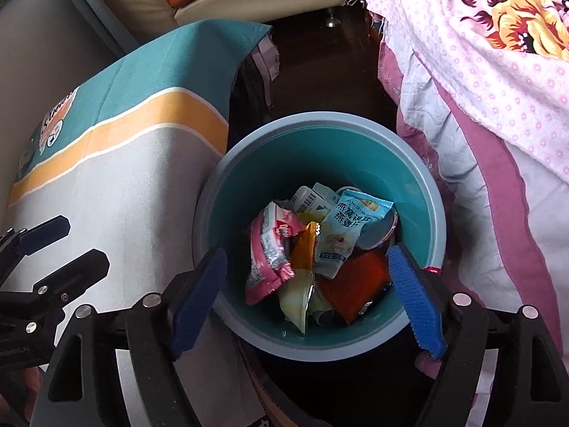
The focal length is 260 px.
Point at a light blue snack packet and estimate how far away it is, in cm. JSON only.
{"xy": [358, 208], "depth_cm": 30.7}
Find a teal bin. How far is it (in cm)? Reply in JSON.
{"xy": [334, 149], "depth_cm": 29.6}
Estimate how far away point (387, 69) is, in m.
0.47
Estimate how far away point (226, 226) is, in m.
0.27
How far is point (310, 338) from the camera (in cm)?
20.8
